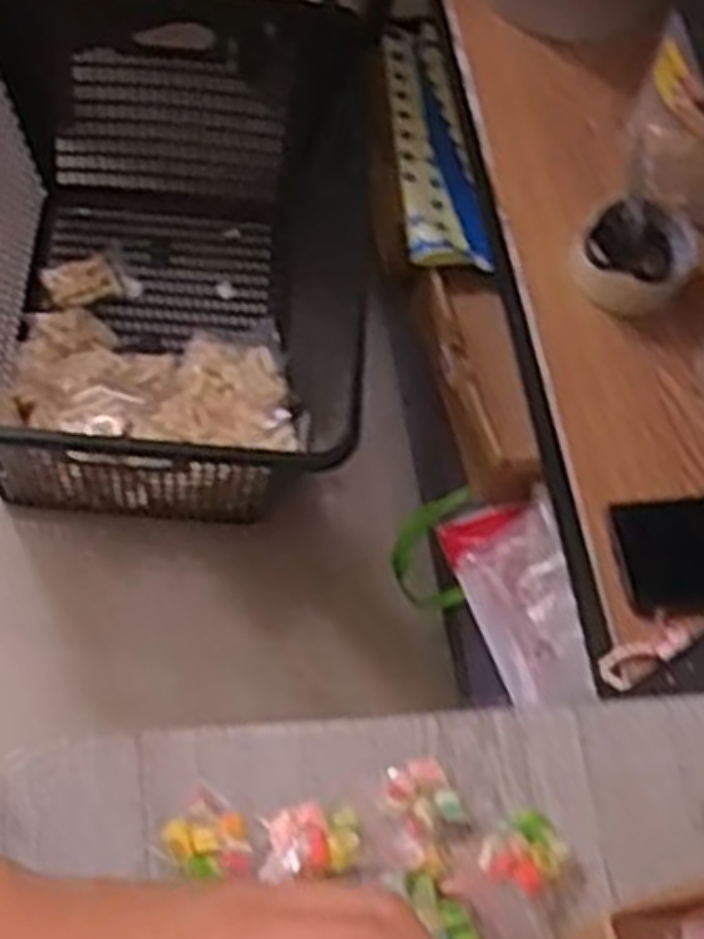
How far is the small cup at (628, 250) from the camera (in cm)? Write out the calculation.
Opposite edges: (664, 208), (604, 312)
True size ≈ 9.2 cm
Size in pixels = sqrt((664 - 604)^2 + (312 - 208)^2) = 120 px
Focal length ≈ 1190 px
Distance from the camera = focal length * true size / size in pixels = 1190 * 9.2 / 120 = 91.2 cm
